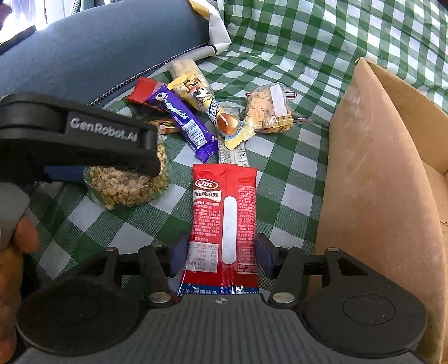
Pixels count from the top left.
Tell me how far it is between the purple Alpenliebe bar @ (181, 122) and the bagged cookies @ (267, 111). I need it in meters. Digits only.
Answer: 0.114
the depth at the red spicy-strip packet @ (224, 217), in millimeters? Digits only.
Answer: 154
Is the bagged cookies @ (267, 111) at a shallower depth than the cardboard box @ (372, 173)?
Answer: nope
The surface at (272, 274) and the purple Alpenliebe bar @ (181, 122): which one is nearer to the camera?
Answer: surface at (272, 274)
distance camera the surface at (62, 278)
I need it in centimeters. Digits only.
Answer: 5.5
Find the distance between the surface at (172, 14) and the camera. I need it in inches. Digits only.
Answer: 11.3
